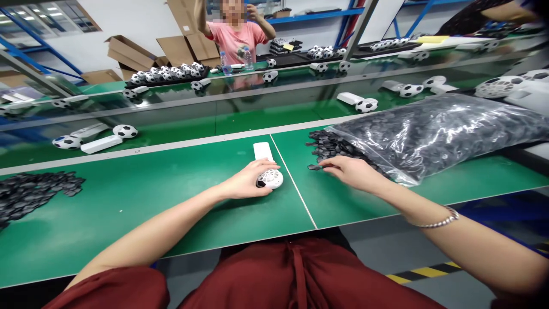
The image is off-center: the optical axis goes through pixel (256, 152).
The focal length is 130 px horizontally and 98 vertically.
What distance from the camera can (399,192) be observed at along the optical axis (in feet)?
0.682

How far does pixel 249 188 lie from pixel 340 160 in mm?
198

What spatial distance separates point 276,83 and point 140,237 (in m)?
1.288

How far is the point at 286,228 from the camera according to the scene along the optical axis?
26.8 centimetres

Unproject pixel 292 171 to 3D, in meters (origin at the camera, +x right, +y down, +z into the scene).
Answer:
(0.094, 0.064, 0.345)

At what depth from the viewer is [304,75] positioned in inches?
37.89

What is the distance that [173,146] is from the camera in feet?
1.436

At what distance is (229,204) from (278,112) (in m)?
1.293

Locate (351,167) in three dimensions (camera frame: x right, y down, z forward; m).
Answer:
(0.179, 0.038, 0.250)

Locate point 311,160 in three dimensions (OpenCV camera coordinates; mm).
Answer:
(150, 30, 363)

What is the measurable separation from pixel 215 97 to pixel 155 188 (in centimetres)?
134.4

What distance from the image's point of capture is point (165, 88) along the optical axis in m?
0.965

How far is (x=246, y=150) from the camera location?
412 mm

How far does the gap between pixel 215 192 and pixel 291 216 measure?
0.175m

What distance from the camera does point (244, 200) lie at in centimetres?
30.1

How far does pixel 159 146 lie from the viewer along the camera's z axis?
1.455 ft

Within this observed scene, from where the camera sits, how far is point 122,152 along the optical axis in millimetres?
449

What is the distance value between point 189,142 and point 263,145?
24.7 centimetres
